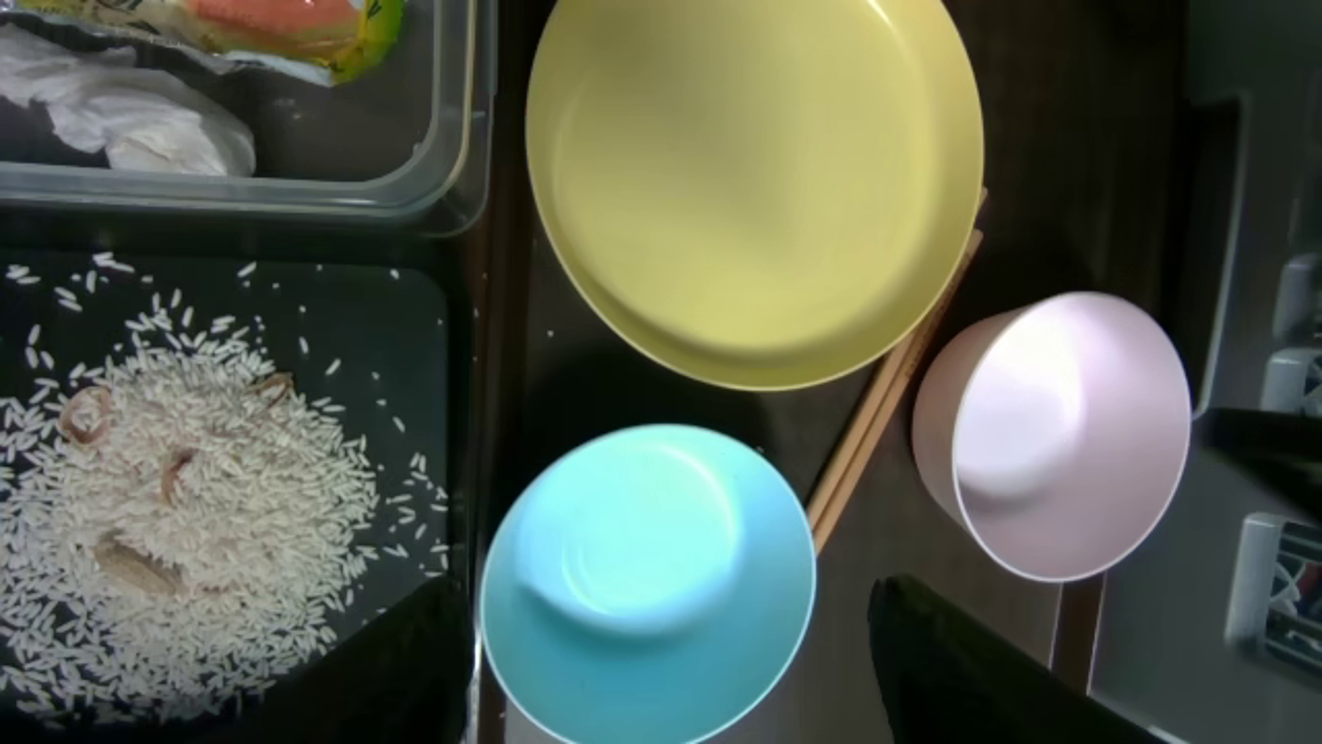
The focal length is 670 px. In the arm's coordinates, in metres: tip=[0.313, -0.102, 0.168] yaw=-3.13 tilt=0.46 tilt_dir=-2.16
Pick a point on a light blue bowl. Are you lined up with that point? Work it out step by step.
Light blue bowl: pixel (649, 579)
Where the gripper would land: (543, 423)
Gap right in the image ≈ 0.042 m
Gap up in the image ≈ -0.066 m
Image right, in the arm's axes = (cos(yaw), sin(yaw)) = (cos(-3.13), sin(-3.13)) = (-1.000, -0.012)
Image up, in the arm's axes = (-sin(yaw), cos(yaw)) = (0.012, -1.000)
Move = gap right × image right + gap up × image up = 0.042 × (-1.000, -0.012) + (-0.066) × (0.012, -1.000) = (-0.043, 0.065) m
Target = tip + move = (0.313, -0.102) + (-0.043, 0.065) = (0.270, -0.037) m
Distance to move = √((-0.043)² + 0.065²) = 0.078 m
Lined up (within 0.02 m)? 0.078 ≥ 0.02, so no
